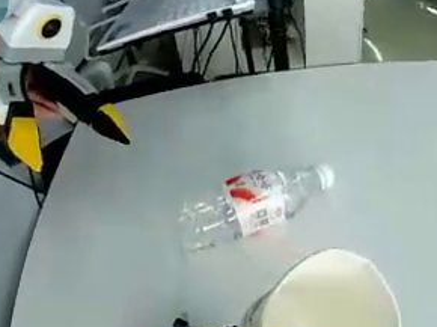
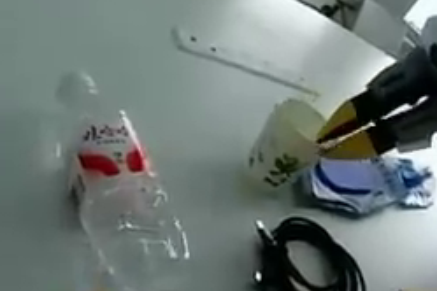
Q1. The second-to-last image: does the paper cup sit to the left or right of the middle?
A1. right

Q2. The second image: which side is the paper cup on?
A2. right

